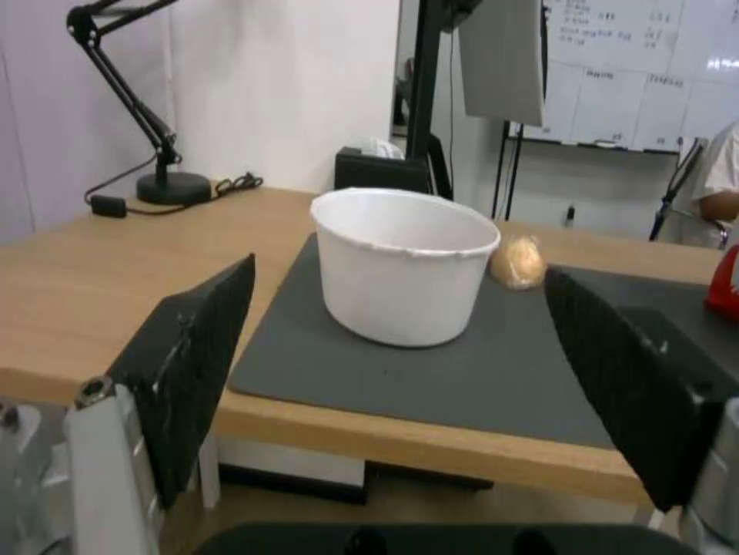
Input: Point (127, 116): less than 0.43 meters from camera? Answer yes or no.
Output: no
Input: Quick one: depth of point (717, 122) in m?
Output: That's 2.75 meters.
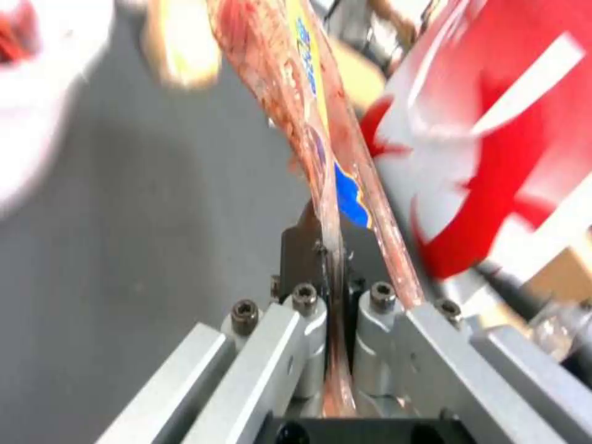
Input: Point (125, 142): less than 0.1 meters from camera? Answer yes or no.
Output: no
Input: Quick one: depth of point (291, 242) in m?
Output: That's 0.12 meters.
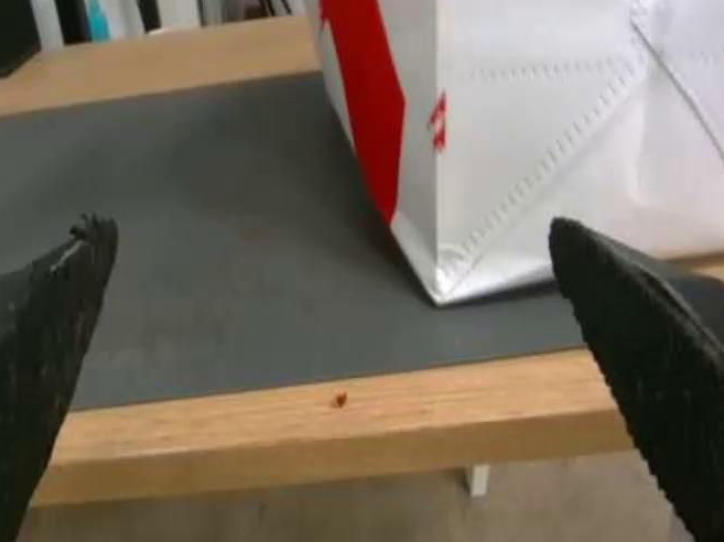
Input: Point (61, 87): less than 0.4 meters from camera? Answer yes or no.
Output: no
Input: Quick one: depth of point (515, 234) in m?
Output: That's 0.30 meters.
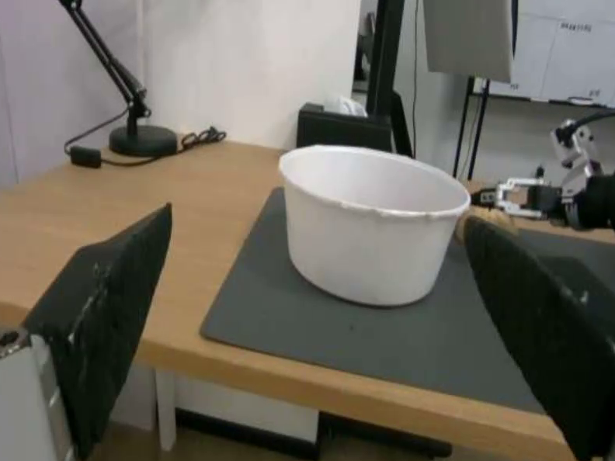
Input: Point (49, 185): less than 0.8 meters from camera? Answer yes or no.
Output: yes
Input: Quick one: depth of point (573, 242) in m?
Output: That's 0.64 meters.
